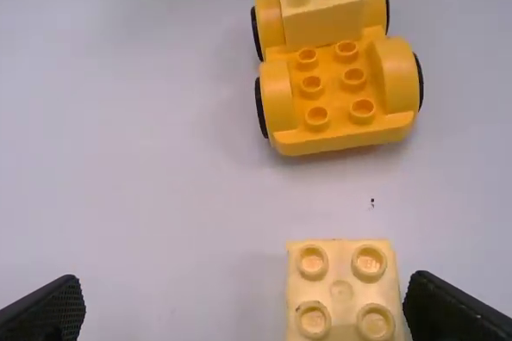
Input: How far does the hand have to reach forward to get level with the pale yellow block seen at <324, 4>?
(A) 16.0 cm
(B) 7.5 cm
Output: (B) 7.5 cm
Input: How far left or right of the fingertips is the pale yellow block seen at <324, 4>?
(A) 3.1 cm left
(B) 3.1 cm right
Output: (B) 3.1 cm right
Input: in gripper-cam coordinates, is the pale yellow block seen at <324, 4> an up move or a down move?
(A) down
(B) up
Output: (B) up
